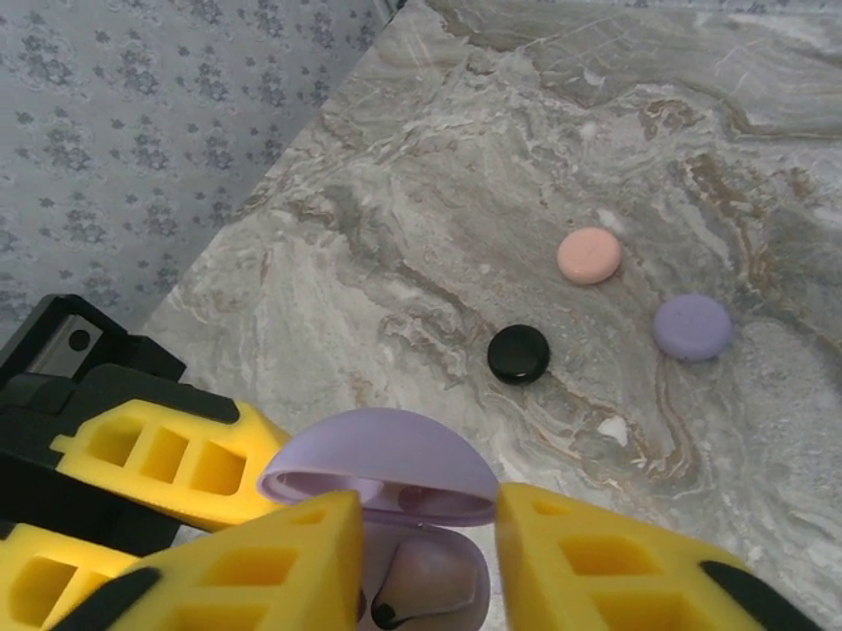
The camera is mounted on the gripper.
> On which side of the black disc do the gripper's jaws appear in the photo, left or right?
left
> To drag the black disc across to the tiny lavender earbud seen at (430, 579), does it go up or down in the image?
down
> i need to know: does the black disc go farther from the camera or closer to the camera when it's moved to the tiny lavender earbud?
closer
